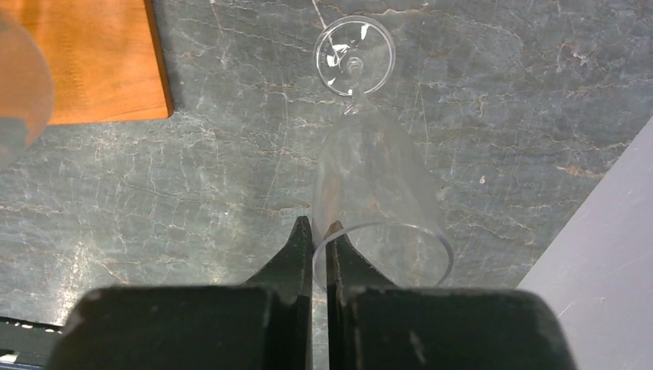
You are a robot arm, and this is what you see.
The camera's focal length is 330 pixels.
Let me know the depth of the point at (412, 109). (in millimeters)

320

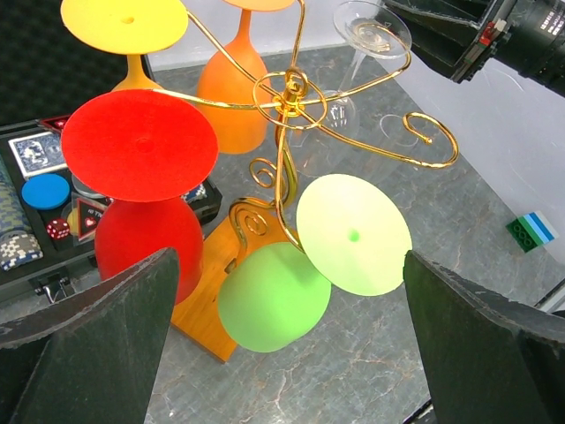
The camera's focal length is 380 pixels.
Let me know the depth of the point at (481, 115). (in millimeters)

800

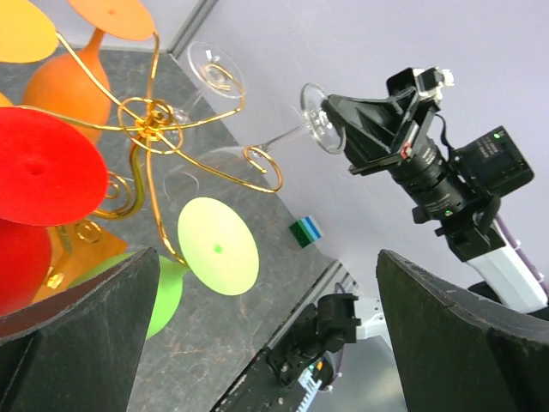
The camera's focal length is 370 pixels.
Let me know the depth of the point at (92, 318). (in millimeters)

90

